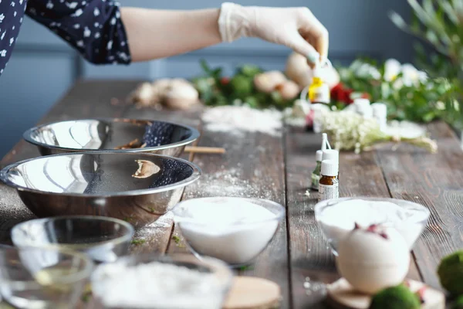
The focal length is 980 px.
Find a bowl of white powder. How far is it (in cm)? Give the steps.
Position in the image: (369, 215)
Edges: (315, 217), (428, 217)
Apparent size = 428 - 315 = 113 px
Physical size ≈ 14.6 cm
Depth = focal length · physical size / apparent size = 980 · 14.6 / 113 = 126.6 cm
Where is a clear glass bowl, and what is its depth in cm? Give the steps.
Position in the image: (76, 235)
Edges: (11, 231), (130, 239)
Apparent size = √((130 - 11)² + (239 - 231)²) = 119 px
Physical size ≈ 14.3 cm
Depth = focal length · physical size / apparent size = 980 · 14.3 / 119 = 117.8 cm
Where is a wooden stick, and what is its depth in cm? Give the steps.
Position in the image: (204, 150)
Edges: (184, 149), (224, 151)
Apparent size = √((224 - 184)² + (151 - 149)²) = 40 px
Physical size ≈ 7.6 cm
Depth = focal length · physical size / apparent size = 980 · 7.6 / 40 = 186.2 cm
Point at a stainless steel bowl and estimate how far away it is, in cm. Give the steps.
Position in the image: (111, 136)
Edges: (23, 136), (197, 136)
Apparent size = 197 - 23 = 174 px
Physical size ≈ 30.0 cm
Depth = focal length · physical size / apparent size = 980 · 30.0 / 174 = 169.0 cm
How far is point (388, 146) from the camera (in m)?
1.97
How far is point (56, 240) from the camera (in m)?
1.18
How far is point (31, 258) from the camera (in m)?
1.09
